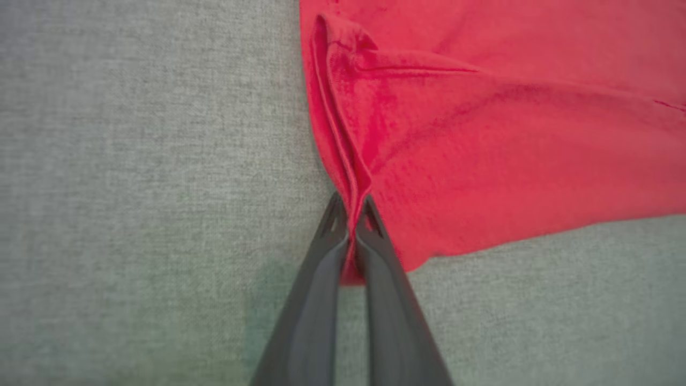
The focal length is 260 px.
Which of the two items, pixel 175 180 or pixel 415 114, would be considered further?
pixel 415 114

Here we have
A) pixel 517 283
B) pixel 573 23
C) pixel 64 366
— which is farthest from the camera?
pixel 573 23

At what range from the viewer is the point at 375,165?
104 mm

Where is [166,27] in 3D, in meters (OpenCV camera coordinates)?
(-0.070, -0.062, 0.100)

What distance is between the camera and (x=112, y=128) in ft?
0.289

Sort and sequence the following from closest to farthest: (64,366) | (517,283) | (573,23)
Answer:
(64,366)
(517,283)
(573,23)

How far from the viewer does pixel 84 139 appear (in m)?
0.086

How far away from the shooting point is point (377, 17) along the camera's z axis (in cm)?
11.8

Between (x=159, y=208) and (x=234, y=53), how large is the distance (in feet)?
0.213

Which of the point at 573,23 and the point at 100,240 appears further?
the point at 573,23

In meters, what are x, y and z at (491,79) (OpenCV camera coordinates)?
(0.067, -0.048, 0.118)

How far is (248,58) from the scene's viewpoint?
0.104 m

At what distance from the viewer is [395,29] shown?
11.9cm

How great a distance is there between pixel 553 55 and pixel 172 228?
0.195 m

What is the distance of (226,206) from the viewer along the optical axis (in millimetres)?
91

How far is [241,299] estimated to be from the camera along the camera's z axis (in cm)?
8.7

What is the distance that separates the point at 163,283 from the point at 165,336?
0.016 m

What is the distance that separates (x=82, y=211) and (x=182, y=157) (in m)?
0.035

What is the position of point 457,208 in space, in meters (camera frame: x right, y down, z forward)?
(0.048, 0.010, 0.109)

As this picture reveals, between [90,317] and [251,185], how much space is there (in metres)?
0.063

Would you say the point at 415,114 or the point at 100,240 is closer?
the point at 100,240

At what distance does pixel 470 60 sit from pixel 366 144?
0.070 metres

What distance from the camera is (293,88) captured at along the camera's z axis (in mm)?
105
